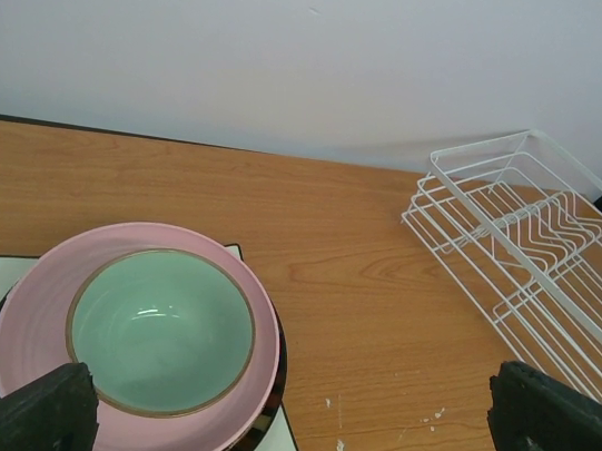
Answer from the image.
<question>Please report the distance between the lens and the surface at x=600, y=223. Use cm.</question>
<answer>Roughly 81.1 centimetres from the viewpoint.</answer>
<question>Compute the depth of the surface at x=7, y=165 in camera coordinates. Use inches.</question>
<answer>It's 17.0 inches away.</answer>
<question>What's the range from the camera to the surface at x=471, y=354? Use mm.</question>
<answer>Its depth is about 490 millimetres.</answer>
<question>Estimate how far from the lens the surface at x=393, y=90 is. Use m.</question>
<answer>Around 0.581 metres.</answer>
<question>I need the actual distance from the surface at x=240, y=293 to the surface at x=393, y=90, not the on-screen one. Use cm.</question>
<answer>Looks like 38.9 centimetres.</answer>
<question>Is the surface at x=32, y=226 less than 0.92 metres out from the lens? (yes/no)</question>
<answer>yes</answer>
